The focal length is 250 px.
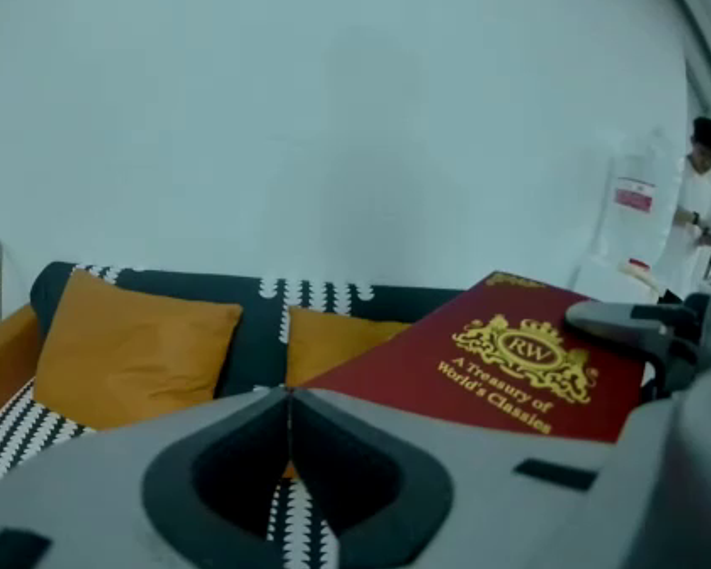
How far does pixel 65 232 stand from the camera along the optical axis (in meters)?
0.425

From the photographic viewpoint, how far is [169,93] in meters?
0.389

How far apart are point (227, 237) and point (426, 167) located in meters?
0.539

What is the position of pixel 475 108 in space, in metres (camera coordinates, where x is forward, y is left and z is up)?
(0.589, -0.341, 0.451)

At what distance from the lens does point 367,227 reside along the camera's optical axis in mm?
655

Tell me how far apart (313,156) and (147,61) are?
1.558 ft

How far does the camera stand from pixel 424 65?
513mm

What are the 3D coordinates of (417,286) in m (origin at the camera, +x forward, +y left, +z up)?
(0.770, -0.185, -0.006)

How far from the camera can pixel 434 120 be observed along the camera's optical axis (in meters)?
0.579

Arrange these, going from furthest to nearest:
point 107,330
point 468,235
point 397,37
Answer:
point 468,235, point 397,37, point 107,330

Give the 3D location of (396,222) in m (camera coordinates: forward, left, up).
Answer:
(0.668, -0.109, 0.162)

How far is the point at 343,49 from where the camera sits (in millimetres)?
456

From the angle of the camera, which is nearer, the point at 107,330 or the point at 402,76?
the point at 107,330

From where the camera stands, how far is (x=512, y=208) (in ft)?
2.433

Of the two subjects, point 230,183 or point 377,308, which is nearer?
point 230,183

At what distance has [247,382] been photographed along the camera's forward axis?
21.68 inches

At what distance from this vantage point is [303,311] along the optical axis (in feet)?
1.948

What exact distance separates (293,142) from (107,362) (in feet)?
2.087

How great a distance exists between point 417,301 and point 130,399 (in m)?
0.728

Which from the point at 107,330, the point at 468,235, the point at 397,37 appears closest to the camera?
the point at 107,330

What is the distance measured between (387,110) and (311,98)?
0.600 feet

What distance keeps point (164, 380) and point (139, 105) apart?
0.638m
